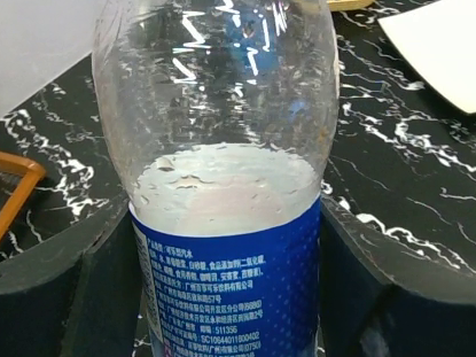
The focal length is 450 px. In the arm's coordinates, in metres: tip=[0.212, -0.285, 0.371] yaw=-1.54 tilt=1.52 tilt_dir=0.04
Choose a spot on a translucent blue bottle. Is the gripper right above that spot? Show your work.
Translucent blue bottle: pixel (216, 54)
Going straight down, the gripper lands at: (233, 196)
Error right in the picture: about 0.008 m, ignoring height (the point only appears left of the landing spot because of the viewpoint)
Error up in the picture: about -0.010 m, ignoring height (the point only appears above the landing spot because of the viewpoint)
Picture right, in the arm's axes = (cos(yaw), sin(yaw)) = (cos(-1.54), sin(-1.54)) = (0.031, -1.000)
Picture up, in the arm's axes = (-sin(yaw), cos(yaw)) = (1.000, 0.031)
Move = error right * picture right + error up * picture up = 0.008 * (0.031, -1.000) + (-0.010) * (1.000, 0.031) = (-0.010, -0.008) m
Target = tip + move = (0.212, -0.285) + (-0.010, -0.008) = (0.202, -0.293) m
Distance to move = sqrt((-0.010)^2 + (-0.008)^2) = 0.013 m
Lined up (within 0.02 m)? 0.013 < 0.02, so yes
